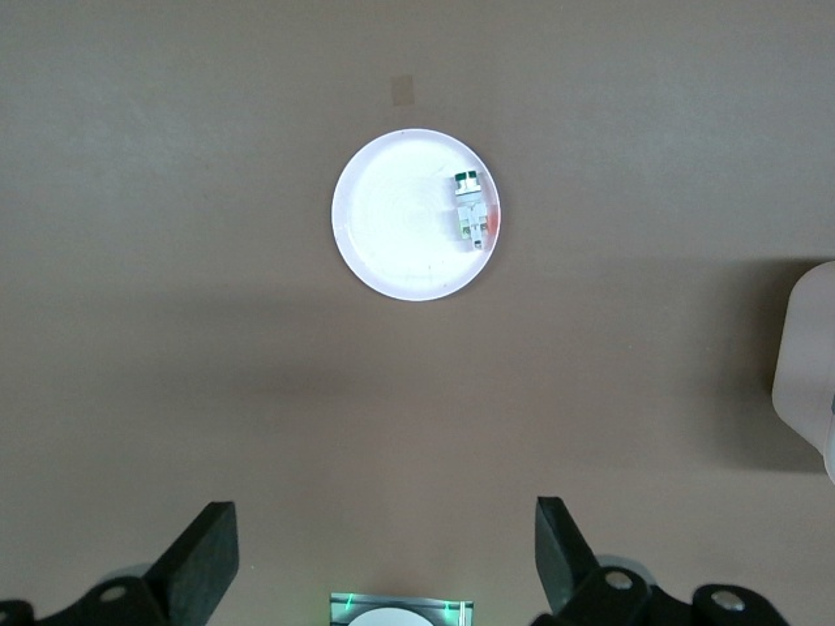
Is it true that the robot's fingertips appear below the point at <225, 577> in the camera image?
no
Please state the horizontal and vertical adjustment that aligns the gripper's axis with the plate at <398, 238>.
left 2 cm, up 12 cm
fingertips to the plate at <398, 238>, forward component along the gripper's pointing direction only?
42 cm
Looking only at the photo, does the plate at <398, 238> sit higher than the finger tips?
yes
